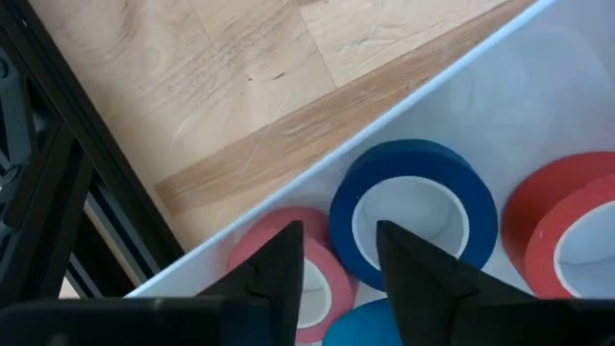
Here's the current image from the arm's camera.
(1) Sweeping across the image from its right edge, which of the blue tape roll @ (413,158) or the red tape roll @ (553,187) would the gripper draw level with first?
Solution: The red tape roll
(2) If a reach ended at the blue tape roll @ (413,158) instead of the red tape roll @ (553,187), which way must the arm go to fix it, right or left?
Solution: Right
